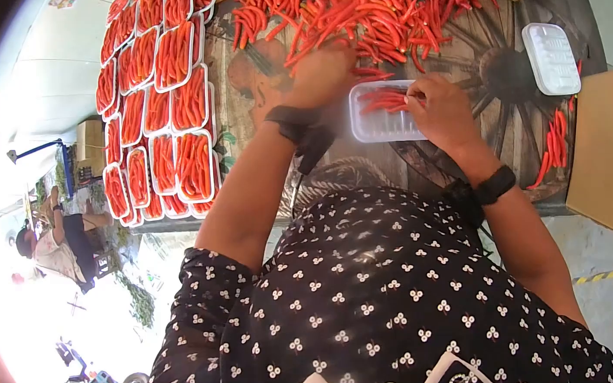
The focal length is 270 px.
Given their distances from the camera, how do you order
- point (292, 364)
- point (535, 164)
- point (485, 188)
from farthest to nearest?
point (535, 164) → point (485, 188) → point (292, 364)

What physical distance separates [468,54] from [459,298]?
0.40 m

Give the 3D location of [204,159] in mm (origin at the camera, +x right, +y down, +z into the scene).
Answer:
(-191, -61, 466)

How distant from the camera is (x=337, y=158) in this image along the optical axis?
0.44m

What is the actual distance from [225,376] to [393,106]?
16.05 inches

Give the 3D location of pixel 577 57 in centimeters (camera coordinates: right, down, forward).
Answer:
(46.8, -28.9, 25.0)

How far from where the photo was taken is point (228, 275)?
0.718 ft

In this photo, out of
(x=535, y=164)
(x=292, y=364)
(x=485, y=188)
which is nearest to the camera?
(x=292, y=364)

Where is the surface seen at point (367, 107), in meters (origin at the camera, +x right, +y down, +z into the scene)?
(0.091, -0.135, 0.398)

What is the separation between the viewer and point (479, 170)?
0.27 metres

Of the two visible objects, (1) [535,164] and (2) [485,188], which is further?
(1) [535,164]

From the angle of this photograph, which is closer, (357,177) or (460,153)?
(460,153)

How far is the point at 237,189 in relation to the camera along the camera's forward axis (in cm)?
27.4

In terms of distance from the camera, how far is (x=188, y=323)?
178 millimetres

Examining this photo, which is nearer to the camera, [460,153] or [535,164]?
[460,153]

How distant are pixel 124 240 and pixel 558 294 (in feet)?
7.31

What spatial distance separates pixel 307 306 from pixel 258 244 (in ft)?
0.45

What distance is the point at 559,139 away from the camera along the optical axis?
30.2 centimetres

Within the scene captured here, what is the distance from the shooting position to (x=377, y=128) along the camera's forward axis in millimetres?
402

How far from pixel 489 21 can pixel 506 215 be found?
351mm

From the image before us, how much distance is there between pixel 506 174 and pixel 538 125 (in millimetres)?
192

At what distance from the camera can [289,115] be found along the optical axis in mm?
295

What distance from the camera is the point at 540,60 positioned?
0.892 feet
